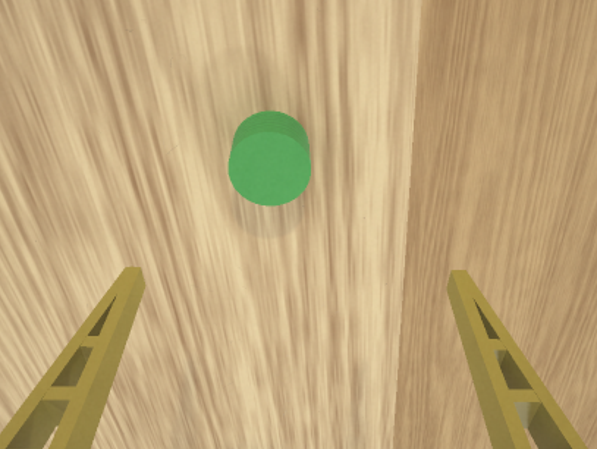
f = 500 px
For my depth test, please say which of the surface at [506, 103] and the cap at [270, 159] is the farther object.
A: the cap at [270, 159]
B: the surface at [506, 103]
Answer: B
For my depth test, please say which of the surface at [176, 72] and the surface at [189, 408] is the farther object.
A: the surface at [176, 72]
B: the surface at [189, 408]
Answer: B
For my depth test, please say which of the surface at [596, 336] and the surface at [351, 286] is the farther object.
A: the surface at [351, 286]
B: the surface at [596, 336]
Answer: B
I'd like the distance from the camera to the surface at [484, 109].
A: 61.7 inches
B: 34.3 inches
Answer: B
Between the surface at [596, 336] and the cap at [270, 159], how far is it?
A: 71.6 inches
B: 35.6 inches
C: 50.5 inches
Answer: C
